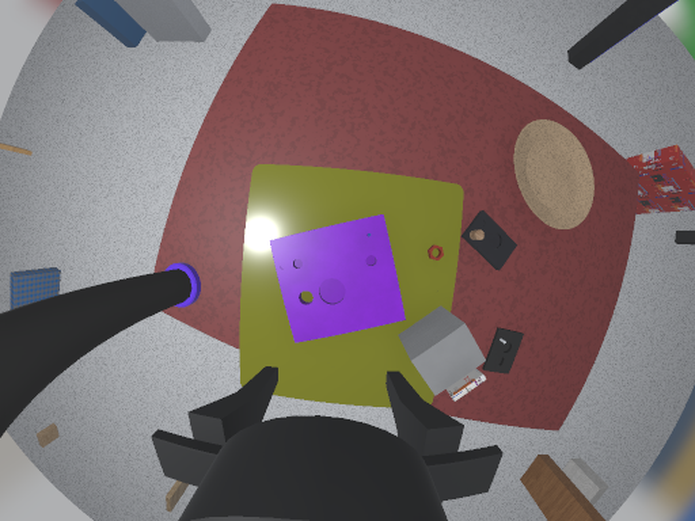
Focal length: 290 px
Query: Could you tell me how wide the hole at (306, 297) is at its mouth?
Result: around 1in
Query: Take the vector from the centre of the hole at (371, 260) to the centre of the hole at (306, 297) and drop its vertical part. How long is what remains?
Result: around 5in
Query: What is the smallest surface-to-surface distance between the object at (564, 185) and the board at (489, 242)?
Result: around 3in
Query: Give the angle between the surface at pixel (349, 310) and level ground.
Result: around 0°
